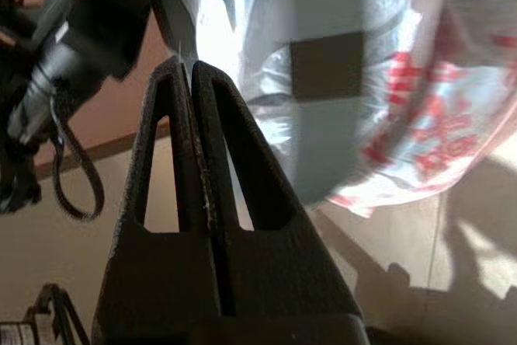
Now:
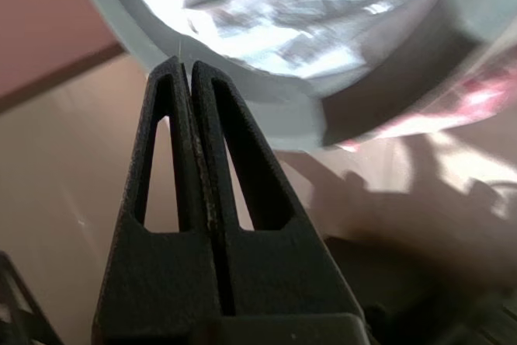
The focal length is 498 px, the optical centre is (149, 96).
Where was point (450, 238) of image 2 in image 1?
[489, 343]
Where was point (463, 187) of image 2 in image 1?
[500, 292]
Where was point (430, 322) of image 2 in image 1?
out of view
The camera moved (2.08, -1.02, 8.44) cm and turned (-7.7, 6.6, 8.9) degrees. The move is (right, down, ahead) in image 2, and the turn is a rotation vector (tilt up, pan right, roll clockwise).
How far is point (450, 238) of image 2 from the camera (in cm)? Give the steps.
Same point in image 1: (489, 343)
Lens distortion: too large to triangulate
Depth by eye ≈ 49.5 cm
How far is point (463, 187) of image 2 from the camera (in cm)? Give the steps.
Same point in image 1: (500, 292)
Lens distortion: too large to triangulate
Depth by eye ≈ 44.6 cm
